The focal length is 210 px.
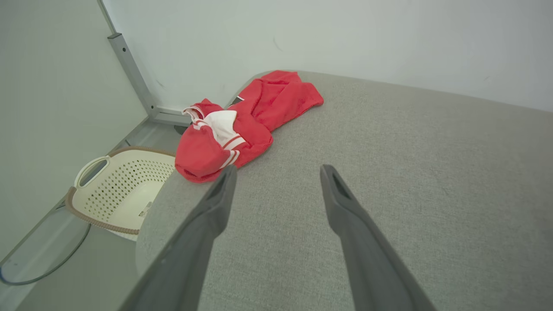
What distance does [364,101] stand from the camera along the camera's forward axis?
1.233 ft

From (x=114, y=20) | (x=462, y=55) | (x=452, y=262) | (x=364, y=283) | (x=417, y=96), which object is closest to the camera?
(x=364, y=283)

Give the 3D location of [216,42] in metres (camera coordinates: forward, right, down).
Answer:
(0.595, -0.174, -0.351)

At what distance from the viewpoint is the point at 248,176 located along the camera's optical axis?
281mm

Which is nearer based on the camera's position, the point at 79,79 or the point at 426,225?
the point at 426,225

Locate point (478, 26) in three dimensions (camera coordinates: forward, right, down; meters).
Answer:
(0.428, 0.450, -0.303)

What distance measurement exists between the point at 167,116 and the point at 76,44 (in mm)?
328

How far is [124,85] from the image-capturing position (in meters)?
0.671

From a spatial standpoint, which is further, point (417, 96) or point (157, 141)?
point (157, 141)

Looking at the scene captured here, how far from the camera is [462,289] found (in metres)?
0.194

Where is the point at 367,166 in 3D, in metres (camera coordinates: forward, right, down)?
(0.275, 0.121, 0.005)

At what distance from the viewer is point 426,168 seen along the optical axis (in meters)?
0.270

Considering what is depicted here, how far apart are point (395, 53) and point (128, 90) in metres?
0.823

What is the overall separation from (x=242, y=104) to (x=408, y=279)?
31.2cm

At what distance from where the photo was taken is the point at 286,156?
29.6cm

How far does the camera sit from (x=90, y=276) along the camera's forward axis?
499mm

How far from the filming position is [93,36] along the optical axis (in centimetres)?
55.6

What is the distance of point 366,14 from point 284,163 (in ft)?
1.436

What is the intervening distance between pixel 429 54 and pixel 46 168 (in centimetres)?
102.3

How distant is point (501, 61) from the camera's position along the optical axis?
46.0 centimetres

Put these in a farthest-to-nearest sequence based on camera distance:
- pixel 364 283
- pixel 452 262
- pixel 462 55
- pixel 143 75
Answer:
pixel 143 75
pixel 462 55
pixel 452 262
pixel 364 283

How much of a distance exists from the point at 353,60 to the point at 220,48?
37.9 cm
